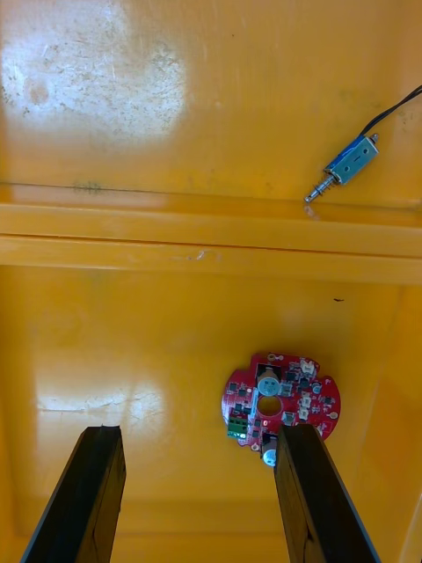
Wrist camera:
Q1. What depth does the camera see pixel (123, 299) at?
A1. Approximately 25.0 cm

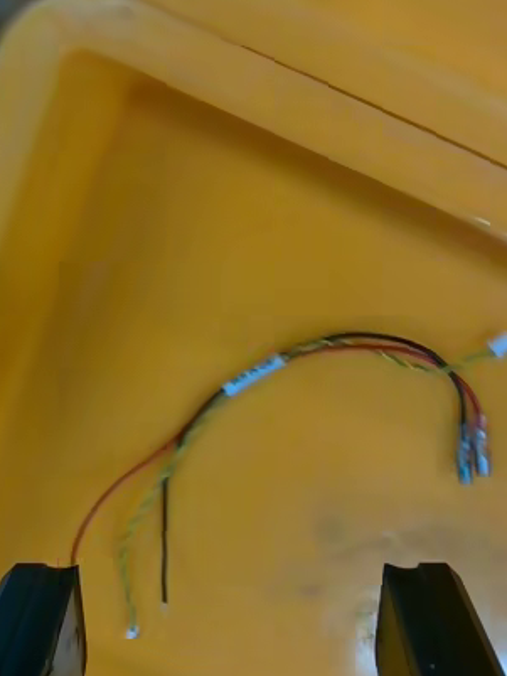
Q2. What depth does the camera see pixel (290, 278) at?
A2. Approximately 23.6 cm

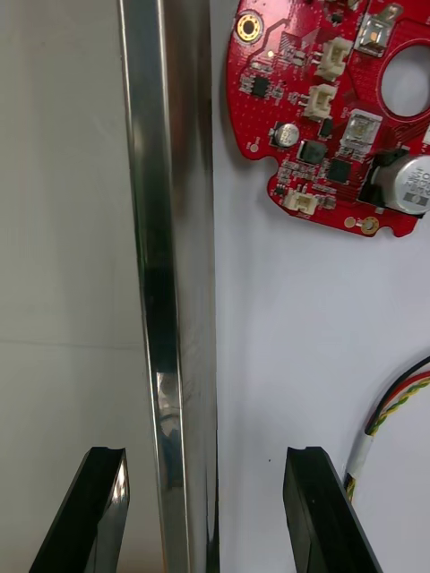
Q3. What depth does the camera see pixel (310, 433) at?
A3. Approximately 15.2 cm

